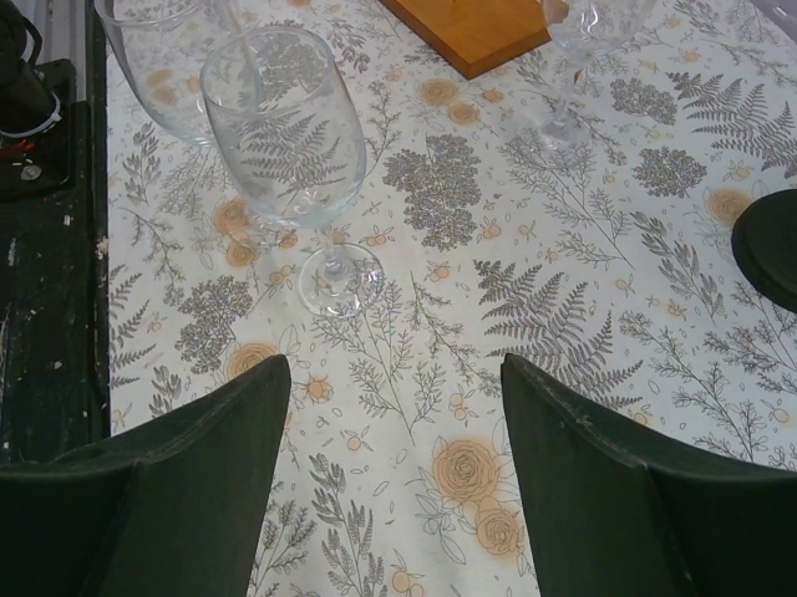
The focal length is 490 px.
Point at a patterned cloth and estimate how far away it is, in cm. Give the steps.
Position in the image: (593, 270)
Opposite edges: (111, 298), (762, 298)
Apparent size = 762 - 111 = 651 px
Actual size ~ 51.6 cm
Depth = focal length * actual size / apparent size = 490 * 51.6 / 651 = 38.8 cm
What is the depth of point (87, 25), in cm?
59.6
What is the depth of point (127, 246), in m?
0.43
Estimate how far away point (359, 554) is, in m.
0.30
